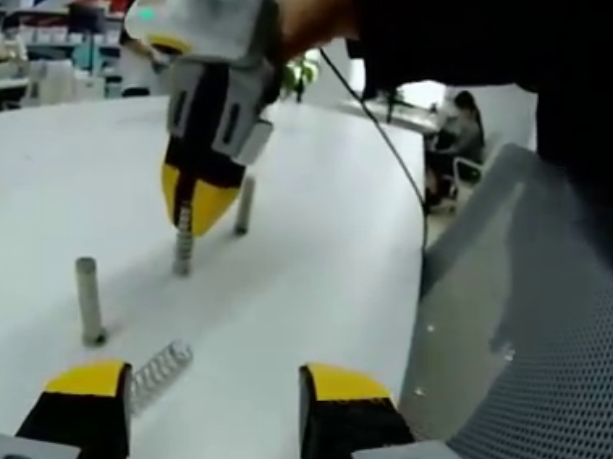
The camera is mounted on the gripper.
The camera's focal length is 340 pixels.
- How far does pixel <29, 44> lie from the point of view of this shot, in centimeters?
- About 295.9 centimeters
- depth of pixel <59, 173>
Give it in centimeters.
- About 38.8 centimeters
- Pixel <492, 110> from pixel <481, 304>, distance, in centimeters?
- About 421.9 centimeters
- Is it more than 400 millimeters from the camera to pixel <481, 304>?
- No
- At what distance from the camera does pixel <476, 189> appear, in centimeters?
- About 37.0 centimeters
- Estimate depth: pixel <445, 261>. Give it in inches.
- About 14.6 inches
